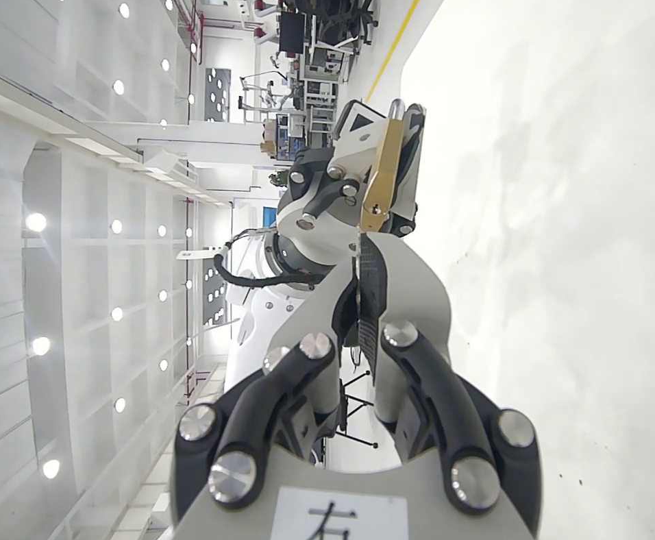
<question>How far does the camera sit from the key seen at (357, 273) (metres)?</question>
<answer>0.12 m</answer>
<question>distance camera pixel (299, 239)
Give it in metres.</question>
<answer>0.24 m</answer>
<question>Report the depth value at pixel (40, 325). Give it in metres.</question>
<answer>3.54 m</answer>
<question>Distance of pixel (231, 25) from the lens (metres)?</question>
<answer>5.77 m</answer>
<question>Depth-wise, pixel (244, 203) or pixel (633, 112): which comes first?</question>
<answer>Pixel (633, 112)</answer>
